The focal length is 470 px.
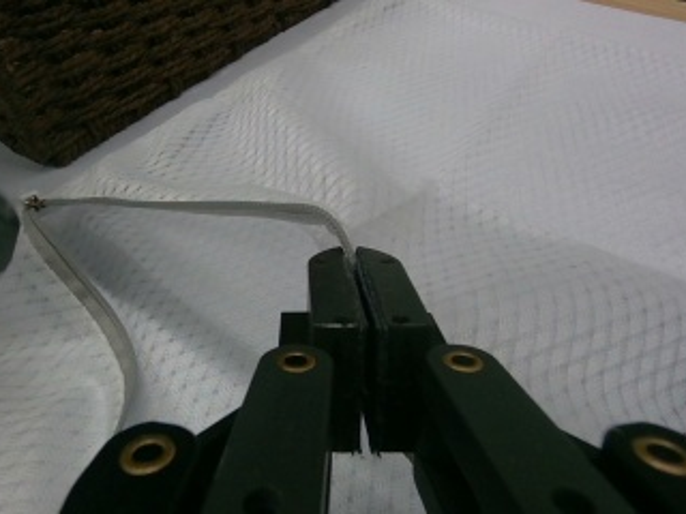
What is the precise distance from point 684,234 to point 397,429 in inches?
7.15

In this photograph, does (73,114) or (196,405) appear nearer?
(196,405)

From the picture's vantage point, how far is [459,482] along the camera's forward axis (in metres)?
0.067

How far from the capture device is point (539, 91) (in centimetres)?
27.0

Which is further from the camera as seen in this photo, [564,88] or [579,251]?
[564,88]

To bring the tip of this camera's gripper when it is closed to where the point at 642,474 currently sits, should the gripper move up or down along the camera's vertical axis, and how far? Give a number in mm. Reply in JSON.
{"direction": "down", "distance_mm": 18}

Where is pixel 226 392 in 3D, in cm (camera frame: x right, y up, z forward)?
(-3.8, -4.4, 15.0)

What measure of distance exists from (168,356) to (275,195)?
86 mm

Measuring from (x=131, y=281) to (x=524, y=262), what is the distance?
155 mm

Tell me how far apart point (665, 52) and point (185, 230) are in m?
0.305

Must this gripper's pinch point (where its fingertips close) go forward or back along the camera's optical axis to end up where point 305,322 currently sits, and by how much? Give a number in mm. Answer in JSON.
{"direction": "back", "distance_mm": 23}

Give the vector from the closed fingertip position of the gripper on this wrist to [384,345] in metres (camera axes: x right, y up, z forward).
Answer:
(0.006, -0.008, -0.034)

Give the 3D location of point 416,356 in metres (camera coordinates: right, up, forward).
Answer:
(0.012, -0.017, 0.079)

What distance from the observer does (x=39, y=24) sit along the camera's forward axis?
0.627ft

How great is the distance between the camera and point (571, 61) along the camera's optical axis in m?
0.291

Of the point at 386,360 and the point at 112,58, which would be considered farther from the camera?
the point at 112,58

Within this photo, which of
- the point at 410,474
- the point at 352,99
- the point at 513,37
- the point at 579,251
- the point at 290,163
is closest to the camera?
the point at 410,474

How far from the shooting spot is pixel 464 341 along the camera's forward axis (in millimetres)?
166

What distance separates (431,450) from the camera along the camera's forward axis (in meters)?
0.074

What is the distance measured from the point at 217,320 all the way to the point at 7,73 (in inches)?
5.69

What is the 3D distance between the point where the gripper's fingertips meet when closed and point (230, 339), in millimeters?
70

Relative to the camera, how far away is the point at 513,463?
0.053 metres

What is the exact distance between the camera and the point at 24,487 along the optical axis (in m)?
0.136

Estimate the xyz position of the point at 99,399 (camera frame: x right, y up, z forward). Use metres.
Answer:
(-0.083, -0.049, 0.153)

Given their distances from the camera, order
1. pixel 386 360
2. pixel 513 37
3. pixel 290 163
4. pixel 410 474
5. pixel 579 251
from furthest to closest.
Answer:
1. pixel 513 37
2. pixel 290 163
3. pixel 579 251
4. pixel 410 474
5. pixel 386 360

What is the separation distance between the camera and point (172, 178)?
0.722 feet
